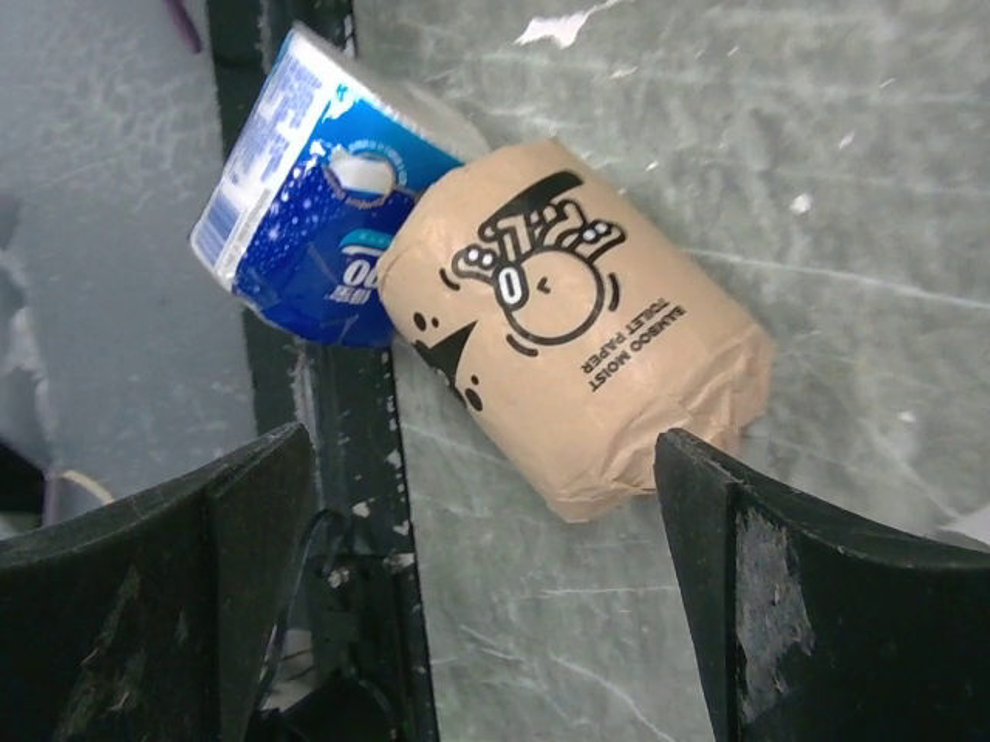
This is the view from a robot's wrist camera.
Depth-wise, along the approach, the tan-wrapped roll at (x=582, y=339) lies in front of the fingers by 5.3 cm.
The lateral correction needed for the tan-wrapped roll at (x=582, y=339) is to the right.
